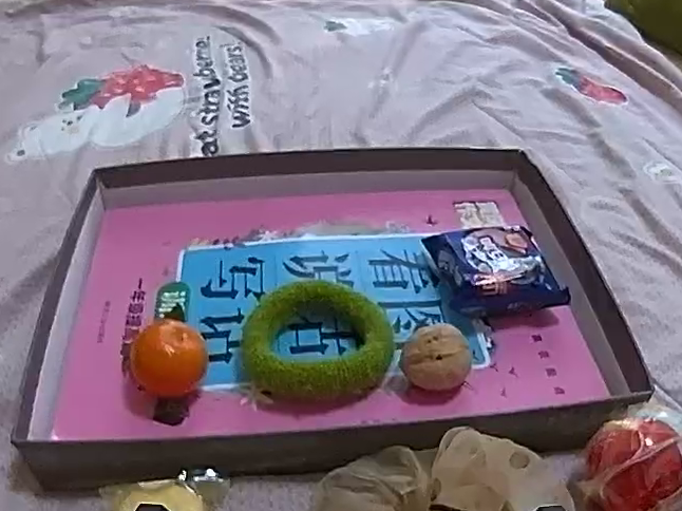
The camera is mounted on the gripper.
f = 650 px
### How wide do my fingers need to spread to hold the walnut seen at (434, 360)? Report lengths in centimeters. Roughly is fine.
approximately 4 centimeters

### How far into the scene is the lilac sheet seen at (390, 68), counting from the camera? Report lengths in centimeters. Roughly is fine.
approximately 57 centimeters

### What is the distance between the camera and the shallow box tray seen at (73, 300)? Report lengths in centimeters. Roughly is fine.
approximately 35 centimeters

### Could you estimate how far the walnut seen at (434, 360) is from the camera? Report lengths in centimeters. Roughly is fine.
approximately 31 centimeters

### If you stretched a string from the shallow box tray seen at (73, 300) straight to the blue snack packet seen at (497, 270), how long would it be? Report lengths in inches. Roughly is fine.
approximately 9 inches

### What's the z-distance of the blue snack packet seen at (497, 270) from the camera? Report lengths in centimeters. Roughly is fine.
approximately 35 centimeters

